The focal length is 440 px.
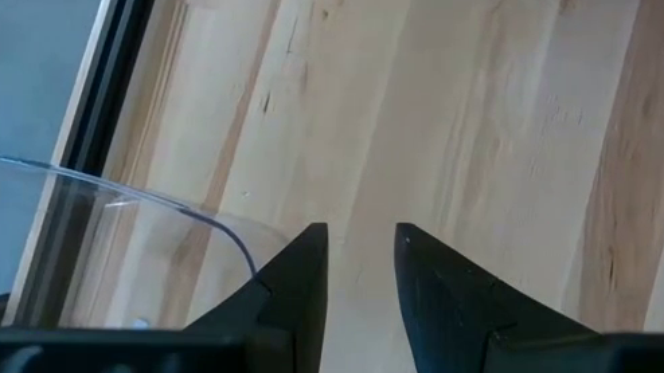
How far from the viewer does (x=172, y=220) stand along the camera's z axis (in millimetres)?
304

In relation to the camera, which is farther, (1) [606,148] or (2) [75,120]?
(2) [75,120]

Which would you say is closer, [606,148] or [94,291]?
[606,148]

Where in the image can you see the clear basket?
[97, 193]

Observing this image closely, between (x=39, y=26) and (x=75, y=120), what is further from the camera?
(x=39, y=26)

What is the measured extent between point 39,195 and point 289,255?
0.310 m

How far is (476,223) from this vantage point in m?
0.271

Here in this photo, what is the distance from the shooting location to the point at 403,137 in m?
0.281

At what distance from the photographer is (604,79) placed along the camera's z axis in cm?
26.2

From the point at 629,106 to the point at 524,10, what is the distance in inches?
3.40

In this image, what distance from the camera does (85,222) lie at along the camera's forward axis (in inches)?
12.39

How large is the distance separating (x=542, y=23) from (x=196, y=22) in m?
0.235

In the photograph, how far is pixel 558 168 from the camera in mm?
264

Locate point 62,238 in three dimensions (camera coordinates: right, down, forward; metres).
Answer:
(-0.194, 0.037, 0.310)

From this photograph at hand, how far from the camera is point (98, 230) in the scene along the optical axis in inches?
12.32

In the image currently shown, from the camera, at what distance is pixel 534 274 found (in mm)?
264

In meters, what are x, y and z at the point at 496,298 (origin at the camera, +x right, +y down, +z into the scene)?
(0.026, 0.018, 0.069)

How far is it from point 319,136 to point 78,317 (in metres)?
0.216
